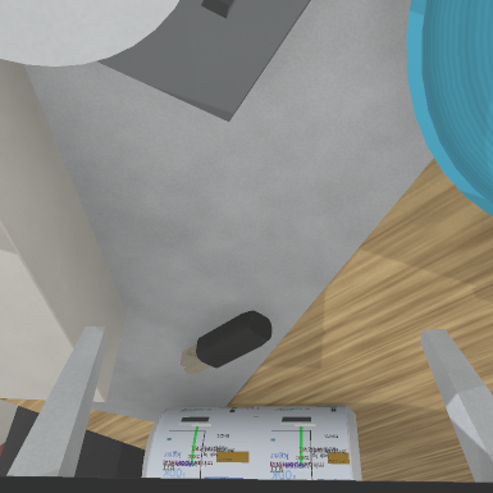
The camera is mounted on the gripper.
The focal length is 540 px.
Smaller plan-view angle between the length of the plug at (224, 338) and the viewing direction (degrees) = 39
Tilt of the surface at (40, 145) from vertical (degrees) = 0
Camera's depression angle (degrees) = 39
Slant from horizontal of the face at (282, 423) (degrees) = 61
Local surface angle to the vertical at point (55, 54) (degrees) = 90
